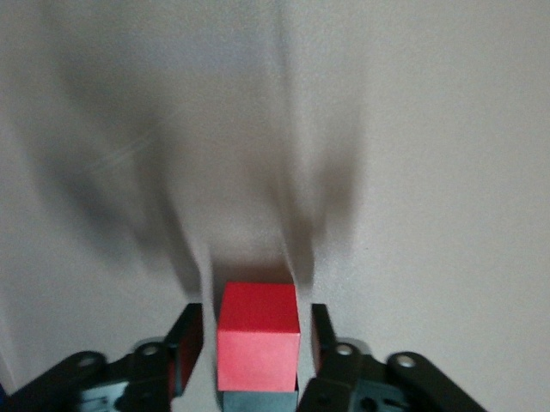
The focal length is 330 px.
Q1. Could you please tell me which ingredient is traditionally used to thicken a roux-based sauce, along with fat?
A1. Wheat flour.

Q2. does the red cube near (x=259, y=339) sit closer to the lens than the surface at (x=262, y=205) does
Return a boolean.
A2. True

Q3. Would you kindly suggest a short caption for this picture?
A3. A robot gripper's black fingers on either side of a red block over a plain grey surface.

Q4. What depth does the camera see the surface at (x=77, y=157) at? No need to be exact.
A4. 5 inches.

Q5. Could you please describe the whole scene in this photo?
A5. A red block sits between the two black fingers of a gripper at the bottom of the view, with a grey-blue surface visible just below the block. The background is a plain, pale grey surface. Soft, dark shadows stretch across it above the gripper.

